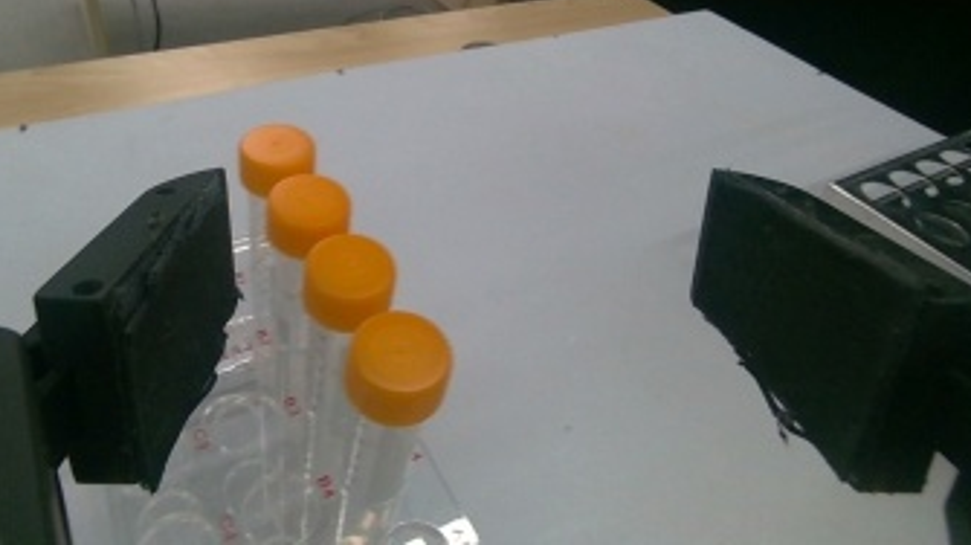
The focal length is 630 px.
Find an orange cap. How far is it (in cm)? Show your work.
Pixel: (398, 366)
Opposite edges: (398, 311), (398, 424)
Size in pixels = 424 - 311 = 113 px
Real size ≈ 2.2 cm
Depth = focal length × real size / size in pixels = 630 × 2.2 / 113 = 12.3 cm
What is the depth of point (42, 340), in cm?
6.3
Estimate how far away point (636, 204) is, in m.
0.368
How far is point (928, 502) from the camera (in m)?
0.244
